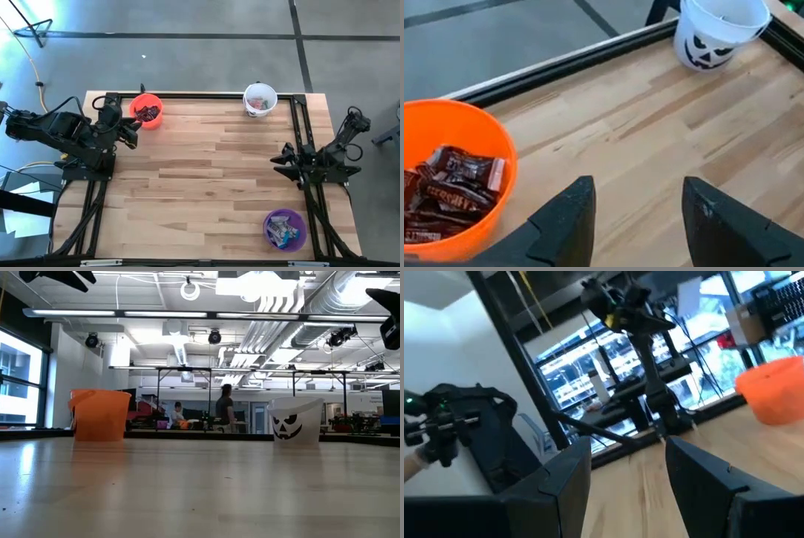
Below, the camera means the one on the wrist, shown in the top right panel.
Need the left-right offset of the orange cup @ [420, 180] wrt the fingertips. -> 0.18 m left
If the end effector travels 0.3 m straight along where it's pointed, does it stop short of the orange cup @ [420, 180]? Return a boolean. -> false
